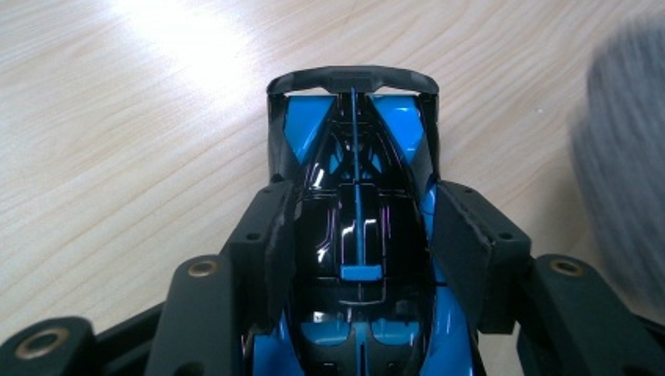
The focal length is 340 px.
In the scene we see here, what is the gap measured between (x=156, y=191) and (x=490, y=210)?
13.4cm

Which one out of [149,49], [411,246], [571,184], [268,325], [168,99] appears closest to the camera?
[268,325]

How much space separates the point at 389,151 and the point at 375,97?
2.8 cm

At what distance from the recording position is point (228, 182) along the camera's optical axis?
15.1 cm

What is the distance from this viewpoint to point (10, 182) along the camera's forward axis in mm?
152

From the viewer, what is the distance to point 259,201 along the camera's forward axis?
8.8 centimetres

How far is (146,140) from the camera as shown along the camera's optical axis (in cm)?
16.5

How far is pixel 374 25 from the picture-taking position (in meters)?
0.214

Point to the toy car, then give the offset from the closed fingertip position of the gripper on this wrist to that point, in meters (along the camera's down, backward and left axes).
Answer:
(356, 235), offset (0.005, 0.023, 0.003)

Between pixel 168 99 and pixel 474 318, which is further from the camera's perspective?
pixel 168 99

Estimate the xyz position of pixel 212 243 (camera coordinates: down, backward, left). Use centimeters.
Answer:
(2.2, -13.6, 4.8)

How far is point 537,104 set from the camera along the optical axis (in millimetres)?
176

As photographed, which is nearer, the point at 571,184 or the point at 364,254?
the point at 364,254

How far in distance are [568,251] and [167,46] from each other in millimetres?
234

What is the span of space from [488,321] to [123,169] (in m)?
0.159

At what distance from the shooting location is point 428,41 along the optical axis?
20.5 centimetres

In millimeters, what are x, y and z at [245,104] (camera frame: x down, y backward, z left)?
(-44, -177, 46)

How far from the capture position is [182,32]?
0.698 feet
